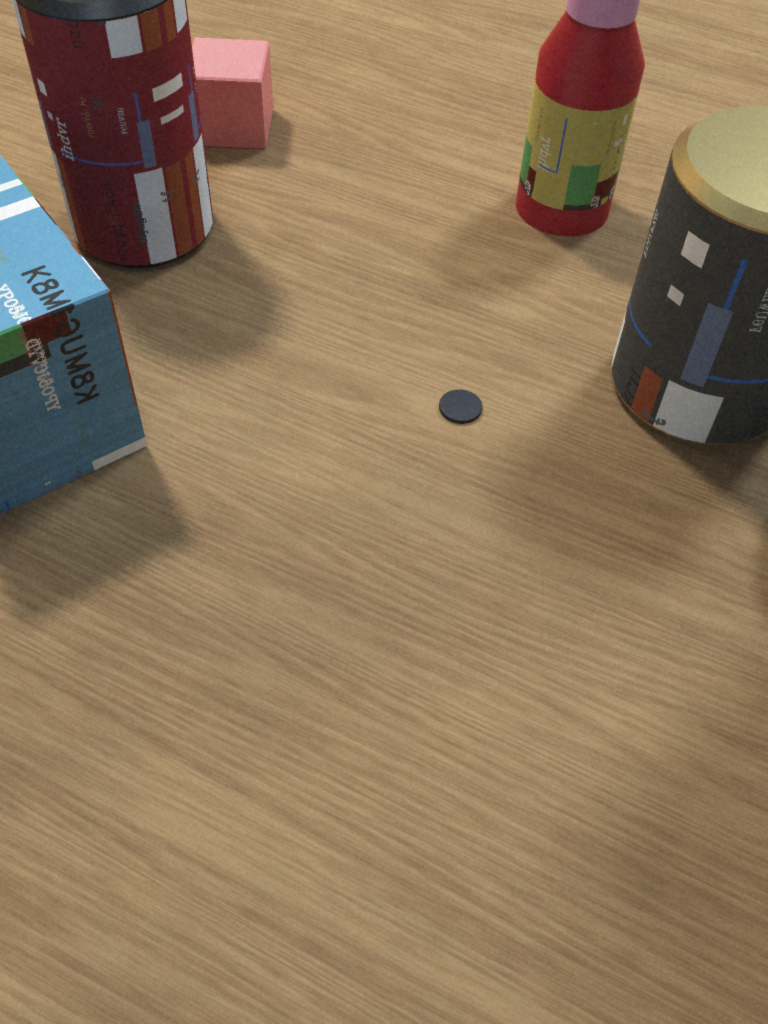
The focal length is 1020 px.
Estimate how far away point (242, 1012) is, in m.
0.282
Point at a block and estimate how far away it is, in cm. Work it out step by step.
Pixel: (234, 91)
Edge pixels: (232, 39), (232, 147)
Span in pixels = 147 - 39 = 108 px
Actual span ~ 5.3 cm
Distance from the camera = focal length * actual span / span in pixels = 1020 * 5.3 / 108 = 50.1 cm
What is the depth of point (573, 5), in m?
0.421
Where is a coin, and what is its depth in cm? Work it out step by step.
Pixel: (460, 406)
Edge pixels: (439, 406), (481, 406)
Span in pixels = 481 - 439 = 42 px
Actual span ~ 1.7 cm
Distance from the camera = focal length * actual span / span in pixels = 1020 * 1.7 / 42 = 41.3 cm
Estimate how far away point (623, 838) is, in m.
0.315
